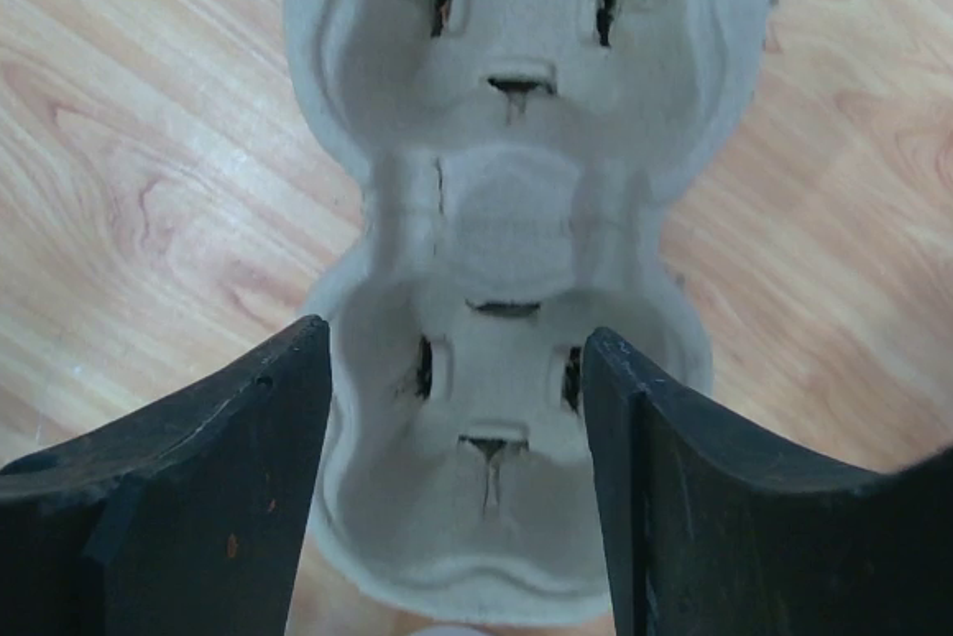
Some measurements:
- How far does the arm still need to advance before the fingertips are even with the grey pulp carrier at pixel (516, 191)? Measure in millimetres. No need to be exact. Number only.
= 32
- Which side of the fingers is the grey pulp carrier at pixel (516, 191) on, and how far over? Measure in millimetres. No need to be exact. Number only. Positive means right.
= 14
